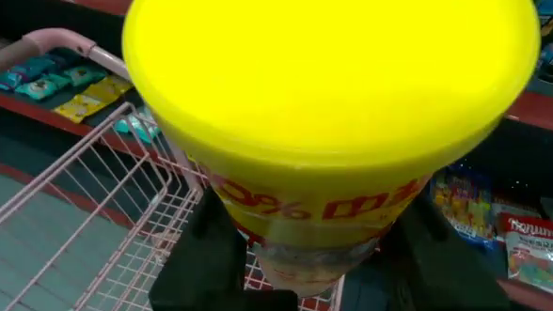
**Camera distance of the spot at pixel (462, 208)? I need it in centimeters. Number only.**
71.1

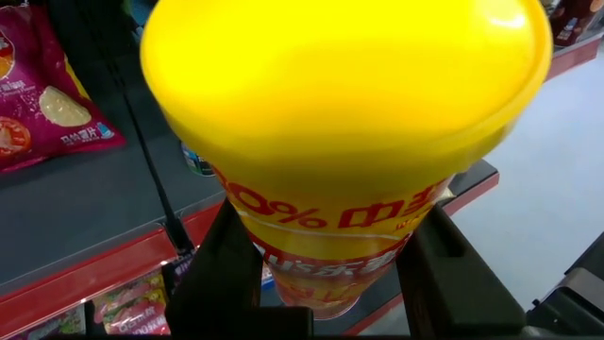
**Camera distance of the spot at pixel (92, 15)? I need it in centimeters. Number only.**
41.6

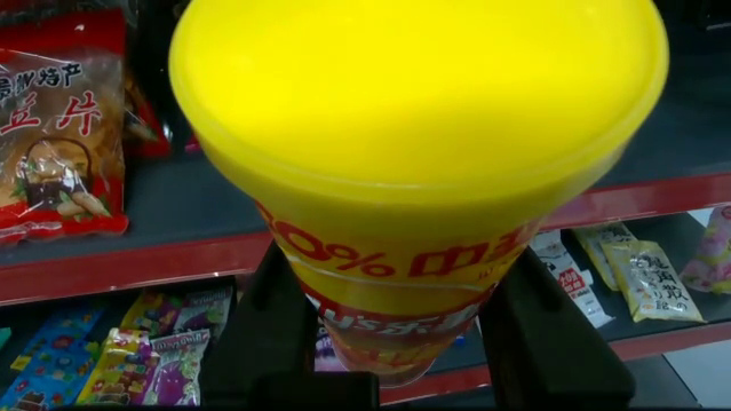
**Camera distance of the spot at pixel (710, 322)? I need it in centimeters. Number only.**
72.2

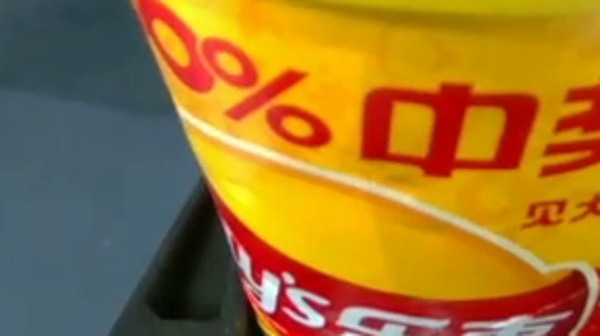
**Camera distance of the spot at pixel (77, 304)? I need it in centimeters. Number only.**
25.3

